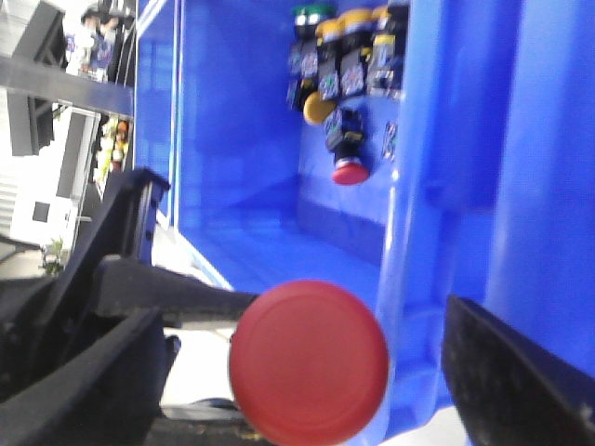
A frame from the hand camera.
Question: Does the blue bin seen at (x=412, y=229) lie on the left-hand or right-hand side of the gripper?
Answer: Hmm, right.

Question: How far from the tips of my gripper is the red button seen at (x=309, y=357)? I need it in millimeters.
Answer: Something like 7 millimeters.

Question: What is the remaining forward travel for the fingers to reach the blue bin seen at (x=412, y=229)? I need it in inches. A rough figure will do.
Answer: It's 2 inches.

